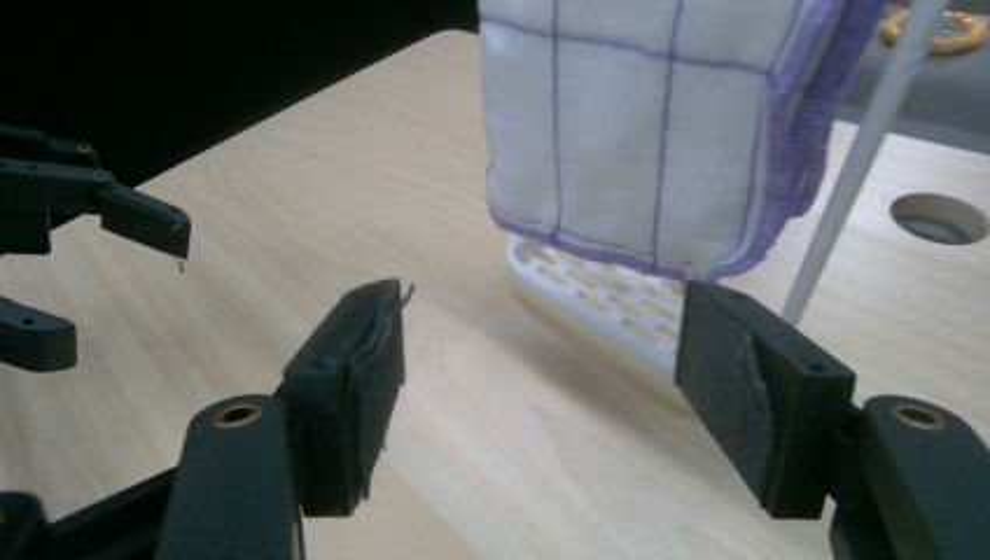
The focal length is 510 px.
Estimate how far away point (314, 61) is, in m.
1.04
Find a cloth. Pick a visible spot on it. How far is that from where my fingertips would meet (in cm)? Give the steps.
Where the fingertips would meet: pixel (533, 319), depth ≈ 11.2 cm
Cloth: pixel (652, 129), depth ≈ 17.6 cm
Ahead = object depth − fingertip depth = 17.6 − 11.2 = 6.4 cm
Right of the fingertips ≈ 4.7 cm
Down from the fingertips ≈ -6.1 cm
Total distance = √(ahead² + right² + down²) = √(6.4² + 4.7² + (-6.1)²) = 10.0 cm
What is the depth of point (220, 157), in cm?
48.1
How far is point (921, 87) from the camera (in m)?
1.45
